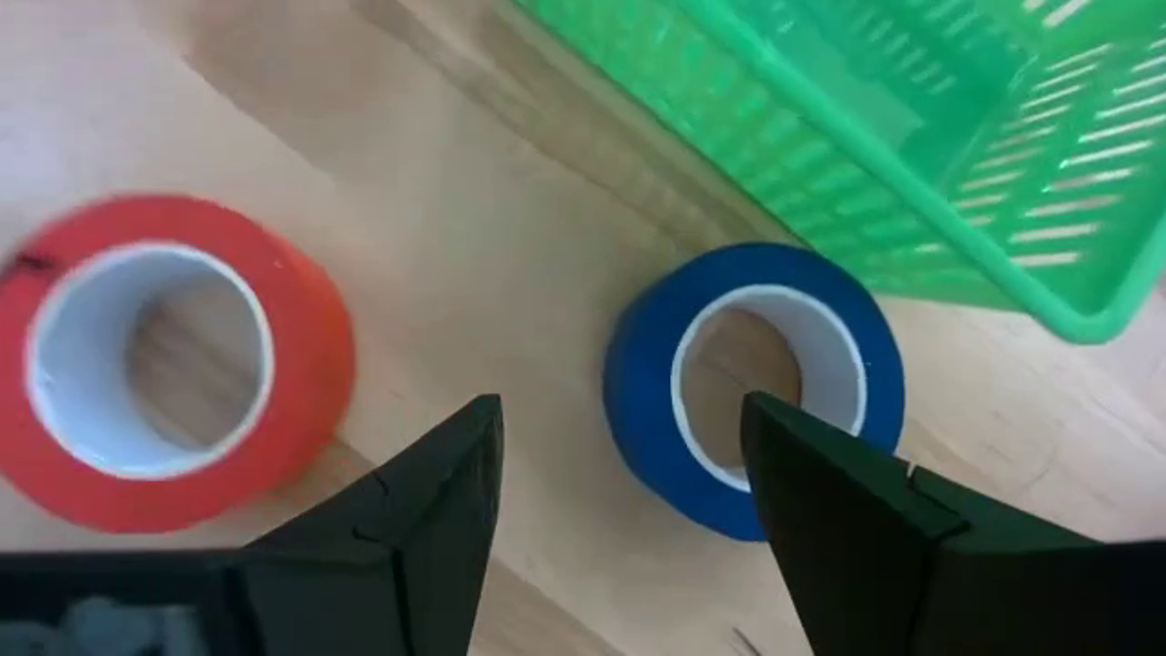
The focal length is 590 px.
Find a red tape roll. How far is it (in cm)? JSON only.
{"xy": [86, 458], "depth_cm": 10.2}
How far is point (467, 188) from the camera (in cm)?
13.9
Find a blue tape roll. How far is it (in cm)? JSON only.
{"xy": [767, 279], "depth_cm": 13.1}
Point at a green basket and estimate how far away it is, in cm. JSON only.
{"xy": [937, 128], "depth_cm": 15.7}
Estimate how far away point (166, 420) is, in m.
0.126
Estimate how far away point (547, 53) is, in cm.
14.5
